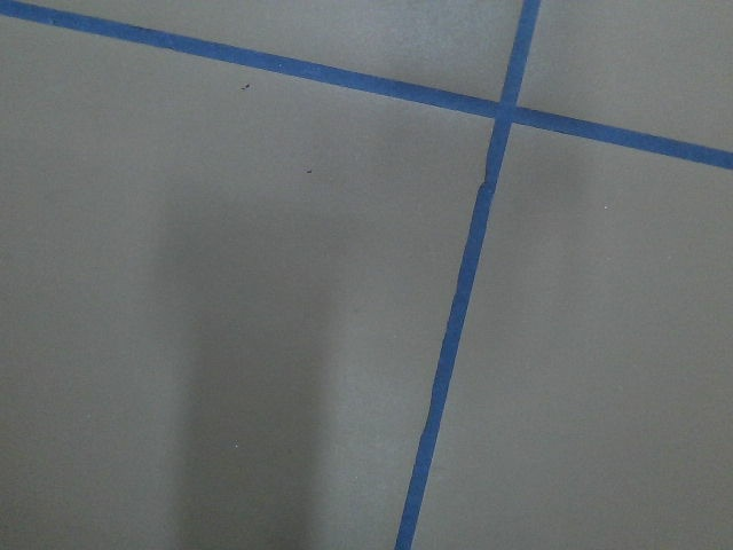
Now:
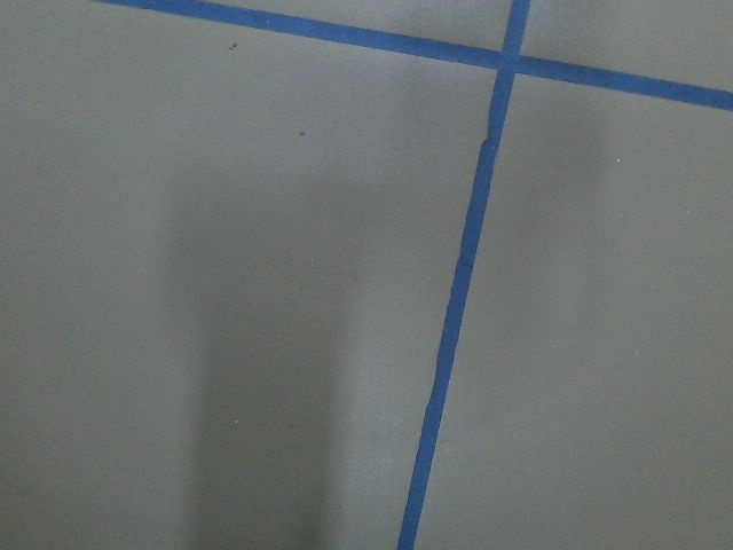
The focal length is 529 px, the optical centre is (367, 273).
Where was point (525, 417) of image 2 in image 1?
[514, 448]
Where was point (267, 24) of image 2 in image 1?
[279, 67]
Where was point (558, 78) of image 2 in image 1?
[551, 128]
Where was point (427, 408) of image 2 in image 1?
[421, 437]
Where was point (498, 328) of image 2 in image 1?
[491, 361]
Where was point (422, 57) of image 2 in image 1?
[424, 104]
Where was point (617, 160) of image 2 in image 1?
[605, 207]
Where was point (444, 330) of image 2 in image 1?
[439, 362]
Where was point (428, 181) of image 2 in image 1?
[428, 220]
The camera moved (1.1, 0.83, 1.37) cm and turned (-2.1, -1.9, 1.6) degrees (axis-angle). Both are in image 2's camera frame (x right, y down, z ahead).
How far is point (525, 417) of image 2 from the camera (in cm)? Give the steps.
Match in image 1: (514, 448)
Lens distortion: small
Corrected for the turn = (514, 448) rotated by (2.1, 1.9, -1.6) degrees = (536, 424)
Shift in x = 536 − 525 = 11 px
Pixels from centre = 536 − 367 = 169 px
Depth = (focal length × move right − pixels from centre × move ahead) ÷ shift = (529 × 1.1 − 169 × 1.37) ÷ 11 = (581.9 − 231.53) ÷ 11 = 350.37 ÷ 11 = 31.9 cm
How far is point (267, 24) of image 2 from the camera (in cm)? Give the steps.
Match in image 1: (279, 67)
Lens distortion: small
Corrected for the turn = (279, 67) rotated by (2.1, 1.9, -1.6) degrees = (290, 48)
Shift in y = 48 − 24 = 24 px
Pixels from centre = 48 − 273 = -225 px
Depth = (focal length × move down − pixels from centre × move ahead) ÷ shift = (529 × 0.83 − (-225) × 1.37) ÷ 24 = (439.07 − (-308.25)) ÷ 24 = 747.32 ÷ 24 = 31.1 cm
